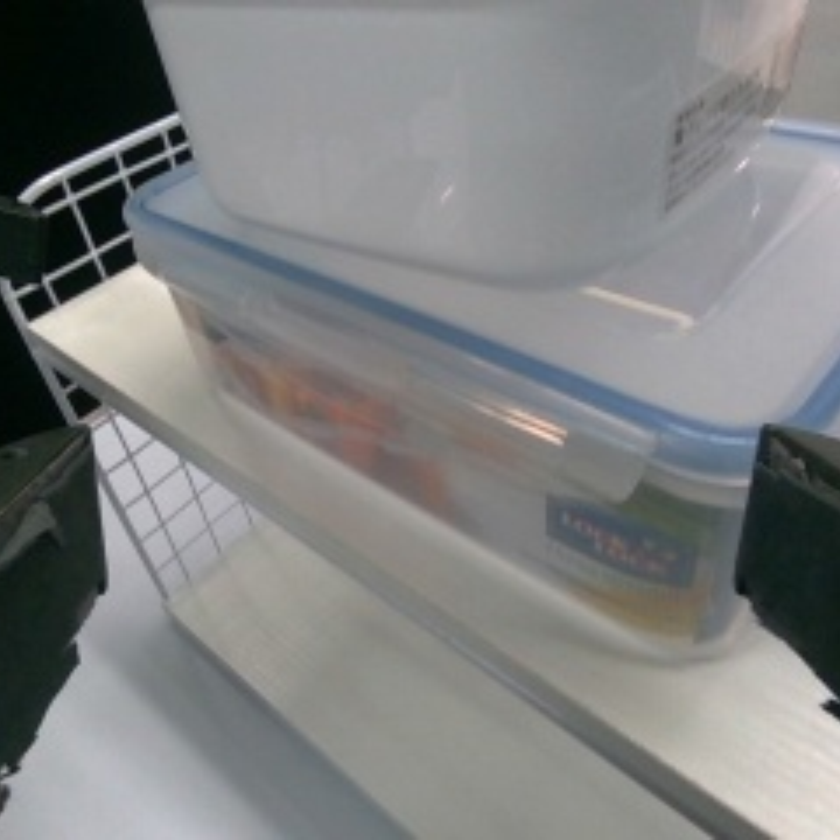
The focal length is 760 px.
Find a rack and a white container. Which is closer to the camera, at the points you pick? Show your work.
Rack: pixel (425, 663), depth ~ 37.5 cm
White container: pixel (488, 141), depth ~ 12.4 cm
Compare the depths: 12.4 < 37.5
Closer: white container
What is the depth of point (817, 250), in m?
0.15
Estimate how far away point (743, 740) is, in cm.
14.4
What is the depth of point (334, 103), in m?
0.14
